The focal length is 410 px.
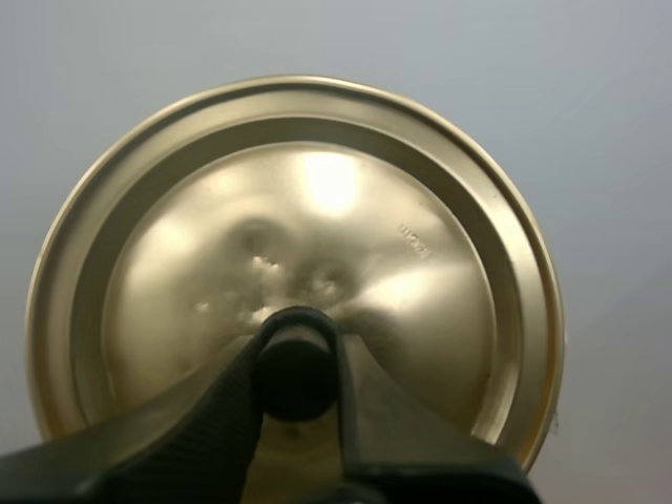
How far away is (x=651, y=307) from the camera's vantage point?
1.461 feet

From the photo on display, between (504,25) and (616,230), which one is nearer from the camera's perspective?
(504,25)

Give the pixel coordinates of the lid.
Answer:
(316, 210)

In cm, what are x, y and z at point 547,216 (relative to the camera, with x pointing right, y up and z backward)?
(19.5, 3.3, -38.8)

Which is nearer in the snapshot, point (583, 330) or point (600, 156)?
point (600, 156)

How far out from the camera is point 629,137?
37.2cm

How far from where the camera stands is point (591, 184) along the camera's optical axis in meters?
0.383

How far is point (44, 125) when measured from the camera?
0.335 m

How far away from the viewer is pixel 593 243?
0.406 meters

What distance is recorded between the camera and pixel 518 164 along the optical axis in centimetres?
36.9

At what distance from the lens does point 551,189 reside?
0.379 m

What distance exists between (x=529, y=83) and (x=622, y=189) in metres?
0.143

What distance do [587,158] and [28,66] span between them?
48.4cm

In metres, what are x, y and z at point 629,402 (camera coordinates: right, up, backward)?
(0.348, -0.185, -0.492)

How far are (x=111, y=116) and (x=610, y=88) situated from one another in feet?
1.422

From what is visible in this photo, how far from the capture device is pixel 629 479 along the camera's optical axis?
539 mm

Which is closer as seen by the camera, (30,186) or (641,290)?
(30,186)

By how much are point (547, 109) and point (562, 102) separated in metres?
0.014
